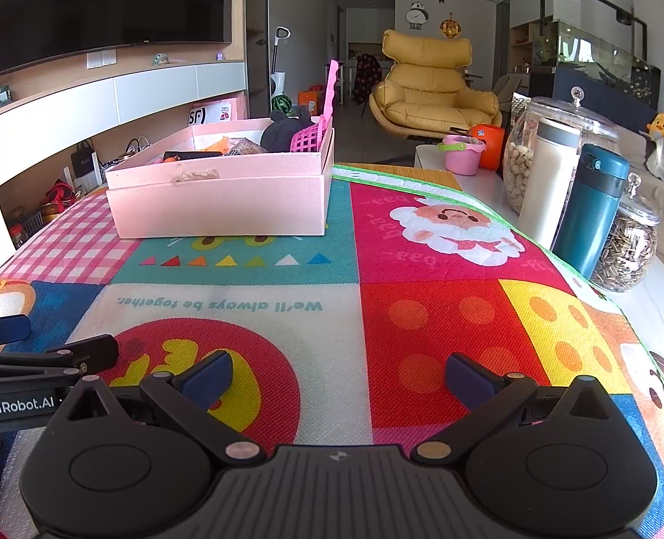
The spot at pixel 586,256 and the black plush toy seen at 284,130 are 37.0 centimeters apart.
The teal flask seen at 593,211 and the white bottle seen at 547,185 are 12.0 centimeters apart.
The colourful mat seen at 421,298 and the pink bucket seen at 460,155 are 69.6 centimeters apart.
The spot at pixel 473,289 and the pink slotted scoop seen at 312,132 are 18.5 centimeters apart.
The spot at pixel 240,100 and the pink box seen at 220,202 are 192.9 centimeters apart.
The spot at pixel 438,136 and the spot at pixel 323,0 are 411.9 centimeters apart.
